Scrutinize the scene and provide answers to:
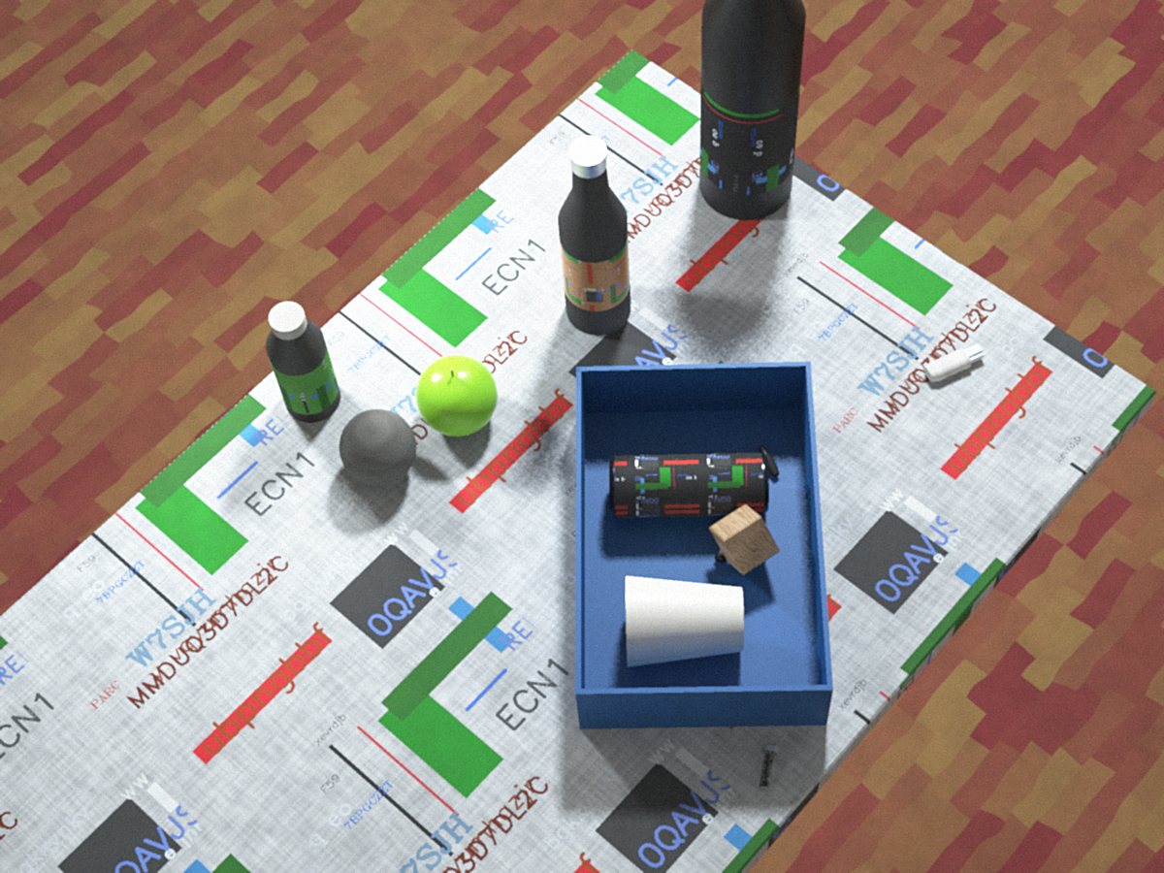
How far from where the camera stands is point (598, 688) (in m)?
1.579

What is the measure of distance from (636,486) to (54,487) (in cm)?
142.1

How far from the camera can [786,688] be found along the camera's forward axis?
1.495 meters

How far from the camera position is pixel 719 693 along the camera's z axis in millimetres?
1499

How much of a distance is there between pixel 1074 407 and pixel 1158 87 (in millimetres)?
1538

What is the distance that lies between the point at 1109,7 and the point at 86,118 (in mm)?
1673

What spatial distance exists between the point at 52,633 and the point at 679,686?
53.1cm

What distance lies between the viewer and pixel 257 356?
9.447 ft

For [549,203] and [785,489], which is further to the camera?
[549,203]

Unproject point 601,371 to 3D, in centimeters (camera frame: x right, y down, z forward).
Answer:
(1.7, -5.5, 164.9)

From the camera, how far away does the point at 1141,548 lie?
265.8cm

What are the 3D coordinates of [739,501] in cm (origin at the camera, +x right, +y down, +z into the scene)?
(13.2, 5.5, 161.5)

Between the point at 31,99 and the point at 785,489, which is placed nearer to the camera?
the point at 785,489

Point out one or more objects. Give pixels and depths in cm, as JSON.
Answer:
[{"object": "cup", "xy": [681, 620], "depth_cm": 153.5}, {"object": "bottle", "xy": [594, 244], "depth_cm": 163.2}]

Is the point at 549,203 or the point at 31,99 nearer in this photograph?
the point at 549,203

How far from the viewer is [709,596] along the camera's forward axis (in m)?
1.545

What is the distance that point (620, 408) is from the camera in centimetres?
170.3

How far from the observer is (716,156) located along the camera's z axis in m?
1.746
